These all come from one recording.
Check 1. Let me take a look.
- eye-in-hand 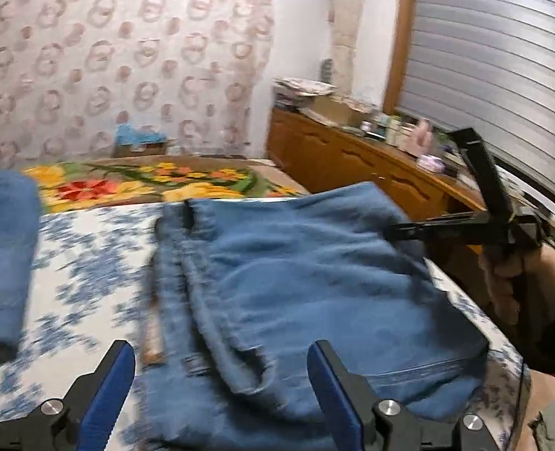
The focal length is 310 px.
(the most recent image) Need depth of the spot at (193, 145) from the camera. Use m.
About 2.06 m.
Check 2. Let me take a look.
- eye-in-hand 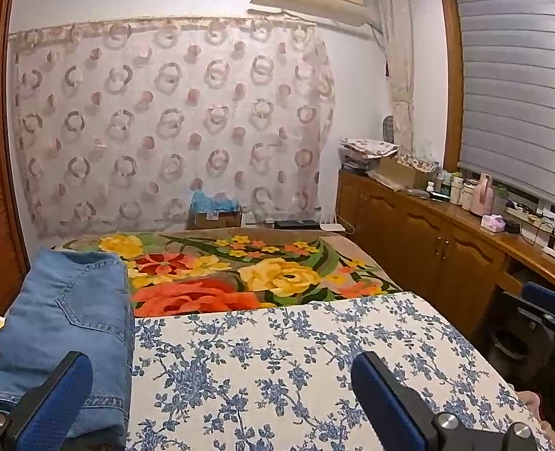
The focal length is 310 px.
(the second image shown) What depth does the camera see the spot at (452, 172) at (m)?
Around 1.81 m.
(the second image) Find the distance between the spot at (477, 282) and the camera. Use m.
1.23 m.
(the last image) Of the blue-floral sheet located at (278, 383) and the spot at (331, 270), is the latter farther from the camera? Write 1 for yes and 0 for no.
1
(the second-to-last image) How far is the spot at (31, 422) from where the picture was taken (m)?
Maybe 0.05 m.
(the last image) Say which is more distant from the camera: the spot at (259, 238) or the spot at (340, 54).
the spot at (340, 54)
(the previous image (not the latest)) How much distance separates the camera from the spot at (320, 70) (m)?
The camera is 2.28 m from the spot at (320, 70).
